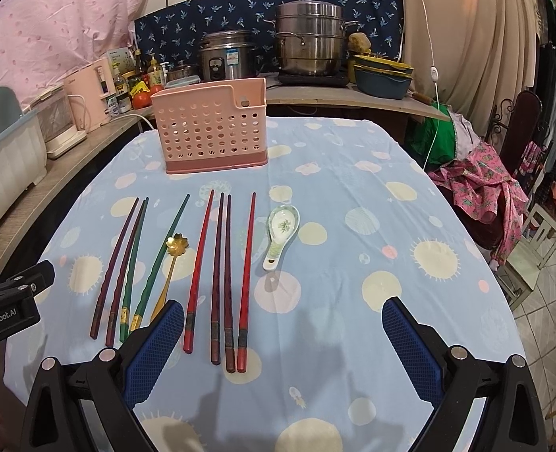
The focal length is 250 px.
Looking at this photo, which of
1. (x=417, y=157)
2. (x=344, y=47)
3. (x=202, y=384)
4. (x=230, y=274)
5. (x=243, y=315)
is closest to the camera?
(x=202, y=384)

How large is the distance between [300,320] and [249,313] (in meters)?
0.048

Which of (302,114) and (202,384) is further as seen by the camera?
(302,114)

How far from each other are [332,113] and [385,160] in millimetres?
460

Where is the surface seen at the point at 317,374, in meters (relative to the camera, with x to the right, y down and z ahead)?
(0.032, 0.121, 0.174)

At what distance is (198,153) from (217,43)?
781 mm

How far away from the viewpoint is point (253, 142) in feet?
1.300

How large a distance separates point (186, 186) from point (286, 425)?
355mm

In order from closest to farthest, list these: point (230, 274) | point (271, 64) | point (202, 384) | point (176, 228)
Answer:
point (202, 384) → point (230, 274) → point (176, 228) → point (271, 64)

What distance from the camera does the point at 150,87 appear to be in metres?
0.977

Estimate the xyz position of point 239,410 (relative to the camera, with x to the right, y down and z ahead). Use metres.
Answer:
(-0.031, 0.144, 0.152)

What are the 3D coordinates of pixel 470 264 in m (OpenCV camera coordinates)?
(0.249, 0.047, 0.244)

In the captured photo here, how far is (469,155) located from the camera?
77.2cm

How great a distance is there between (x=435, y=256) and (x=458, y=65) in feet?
4.170

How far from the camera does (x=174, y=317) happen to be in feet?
0.326

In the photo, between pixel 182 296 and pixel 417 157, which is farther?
pixel 417 157

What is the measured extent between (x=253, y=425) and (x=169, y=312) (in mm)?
126

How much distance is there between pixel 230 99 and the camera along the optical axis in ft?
1.106

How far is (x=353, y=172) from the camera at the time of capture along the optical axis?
394 mm

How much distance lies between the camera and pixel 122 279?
245 millimetres

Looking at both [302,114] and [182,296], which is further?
[302,114]

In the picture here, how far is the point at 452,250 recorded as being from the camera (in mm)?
262

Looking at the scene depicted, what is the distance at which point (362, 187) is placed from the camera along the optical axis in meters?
0.361
